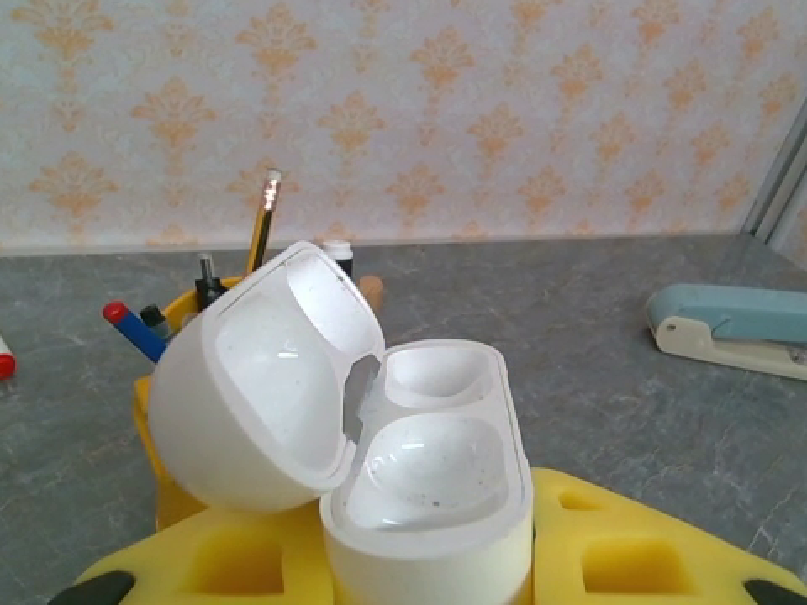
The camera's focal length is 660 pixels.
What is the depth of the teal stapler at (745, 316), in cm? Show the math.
Physical size ≈ 6.6 cm
Opposite edges: (736, 367), (751, 288)
Size in pixels = √((751 − 736)² + (367 − 288)²) = 80 px
Distance = focal length × physical size / size in pixels = 660 × 6.6 / 80 = 54.5 cm
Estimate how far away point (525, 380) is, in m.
0.471
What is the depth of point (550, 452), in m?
0.414
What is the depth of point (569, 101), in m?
0.643
